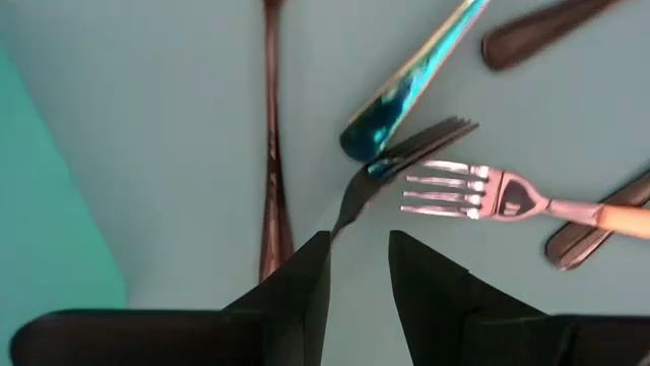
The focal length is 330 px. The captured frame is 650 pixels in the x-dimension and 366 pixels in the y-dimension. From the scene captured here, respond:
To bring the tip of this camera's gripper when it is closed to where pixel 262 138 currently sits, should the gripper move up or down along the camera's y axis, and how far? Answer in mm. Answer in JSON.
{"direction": "up", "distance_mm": 41}

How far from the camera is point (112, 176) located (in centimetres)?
15.7

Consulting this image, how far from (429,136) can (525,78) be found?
0.049 m

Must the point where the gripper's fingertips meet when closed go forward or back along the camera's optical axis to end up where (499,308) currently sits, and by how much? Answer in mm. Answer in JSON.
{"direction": "back", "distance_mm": 51}

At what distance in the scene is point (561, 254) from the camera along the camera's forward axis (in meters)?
0.158

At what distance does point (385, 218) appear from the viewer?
0.157 metres

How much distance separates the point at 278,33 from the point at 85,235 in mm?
132

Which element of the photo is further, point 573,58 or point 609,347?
point 573,58

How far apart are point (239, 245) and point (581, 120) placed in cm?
17.0

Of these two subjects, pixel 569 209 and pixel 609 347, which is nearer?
pixel 609 347

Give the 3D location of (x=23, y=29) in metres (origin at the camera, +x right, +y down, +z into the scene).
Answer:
(-0.135, -0.069, 0.145)

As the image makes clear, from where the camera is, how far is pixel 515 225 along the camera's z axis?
0.156 meters

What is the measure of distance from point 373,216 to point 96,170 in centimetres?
13.5

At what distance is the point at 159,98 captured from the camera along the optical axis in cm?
15.0

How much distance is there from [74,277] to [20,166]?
54 millimetres

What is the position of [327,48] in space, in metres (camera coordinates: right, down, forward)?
(0.000, -0.060, 0.143)

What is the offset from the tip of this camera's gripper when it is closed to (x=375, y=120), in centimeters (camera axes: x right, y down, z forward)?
(1.1, -4.8, 3.5)

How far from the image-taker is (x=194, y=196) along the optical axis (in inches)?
6.22

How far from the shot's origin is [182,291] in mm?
167

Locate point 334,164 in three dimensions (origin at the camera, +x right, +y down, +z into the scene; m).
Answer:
(0.003, -0.010, 0.153)

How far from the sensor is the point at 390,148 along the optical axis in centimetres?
15.1

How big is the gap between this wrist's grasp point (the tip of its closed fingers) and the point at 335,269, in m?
0.059

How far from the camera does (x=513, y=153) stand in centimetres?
15.0

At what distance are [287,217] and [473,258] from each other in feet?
0.306
